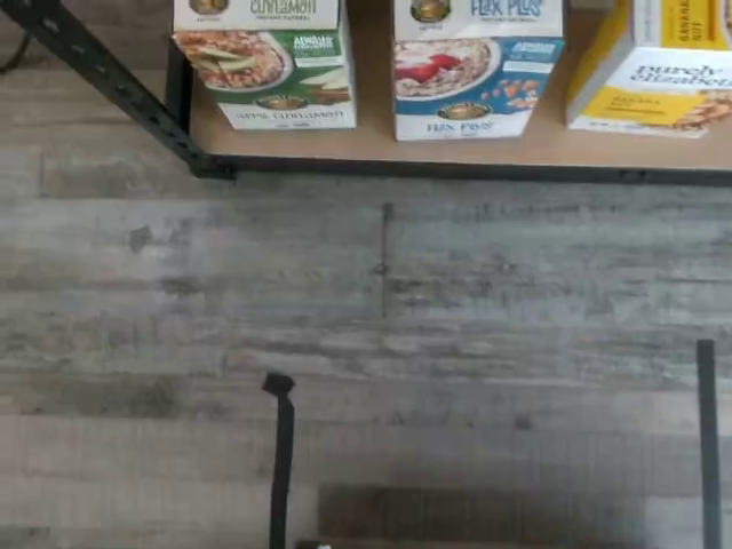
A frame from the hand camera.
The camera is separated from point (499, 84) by 57.3 cm.
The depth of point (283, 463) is 76.5 cm.
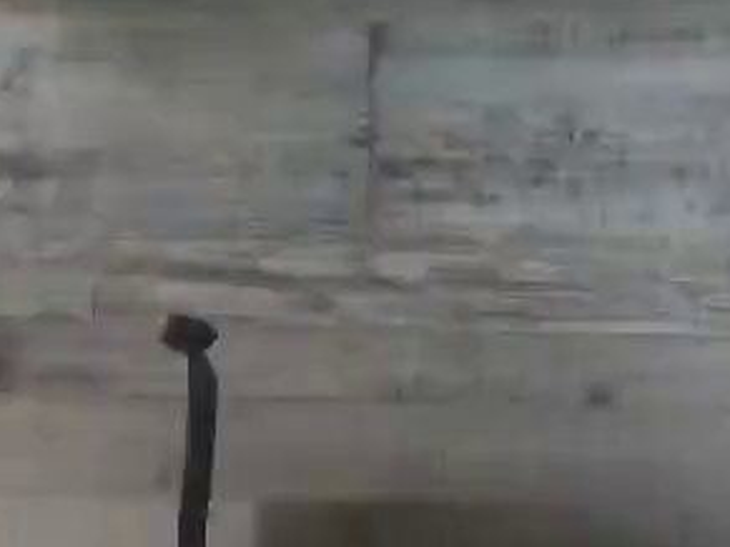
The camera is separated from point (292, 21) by 101.7 cm.
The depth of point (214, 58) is 101.8 cm.
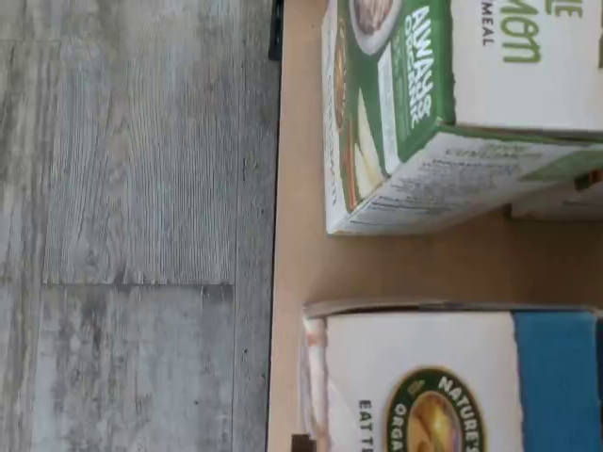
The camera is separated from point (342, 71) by 25.1 cm.
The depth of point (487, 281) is 33.5 cm.
